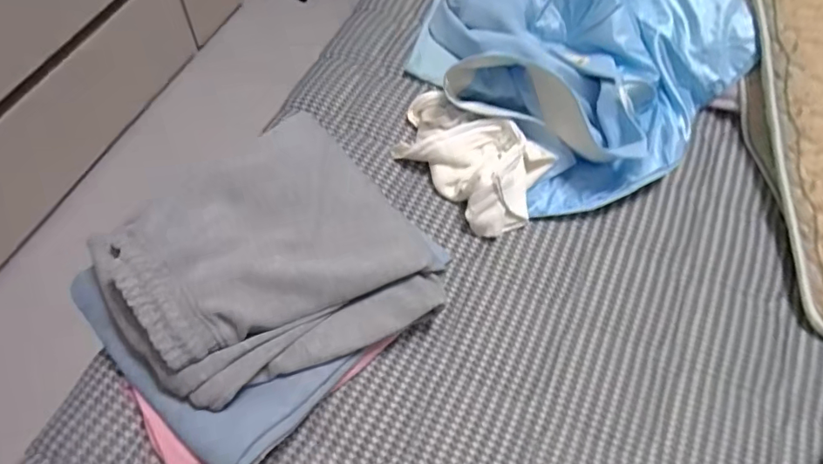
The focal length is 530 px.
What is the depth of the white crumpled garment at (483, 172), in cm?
70.3
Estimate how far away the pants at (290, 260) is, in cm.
55.5
